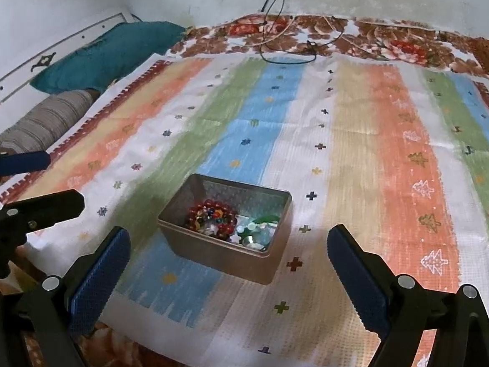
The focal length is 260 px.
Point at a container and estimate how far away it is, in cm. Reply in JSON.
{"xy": [255, 266], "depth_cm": 25.2}
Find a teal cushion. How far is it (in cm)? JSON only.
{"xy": [114, 55], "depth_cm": 87.1}
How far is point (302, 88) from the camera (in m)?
0.612
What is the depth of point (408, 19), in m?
0.753
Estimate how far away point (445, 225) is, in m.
0.266
